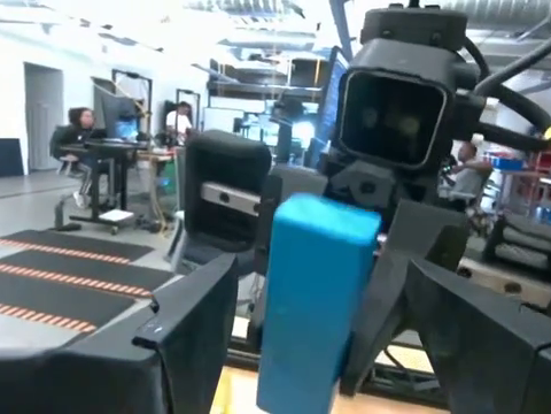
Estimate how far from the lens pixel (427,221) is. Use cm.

about 14.3 centimeters

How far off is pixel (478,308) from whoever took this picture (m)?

about 0.075 meters

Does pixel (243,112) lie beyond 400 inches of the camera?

no

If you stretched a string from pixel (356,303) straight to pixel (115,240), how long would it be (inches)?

about 154.4 inches

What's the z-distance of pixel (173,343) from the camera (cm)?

about 6.5 centimeters

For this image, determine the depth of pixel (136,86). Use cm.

about 465.7 centimeters

